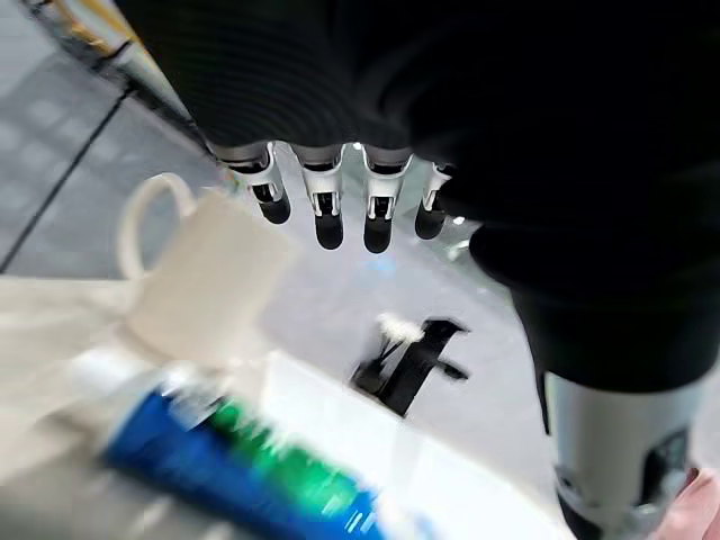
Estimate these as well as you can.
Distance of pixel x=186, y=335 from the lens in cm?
Maybe 22.0cm.
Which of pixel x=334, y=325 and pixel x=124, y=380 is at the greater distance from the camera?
Pixel x=334, y=325 is deeper.
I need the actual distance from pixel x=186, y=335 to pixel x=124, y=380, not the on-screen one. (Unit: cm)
It comes to 8.1cm.
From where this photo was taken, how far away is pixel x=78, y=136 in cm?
It's 45.1cm away.
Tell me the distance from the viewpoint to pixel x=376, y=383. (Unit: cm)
54.4cm from the camera.
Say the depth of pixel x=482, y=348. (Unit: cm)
Roughly 62.8cm.
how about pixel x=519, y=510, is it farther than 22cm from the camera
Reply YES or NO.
YES
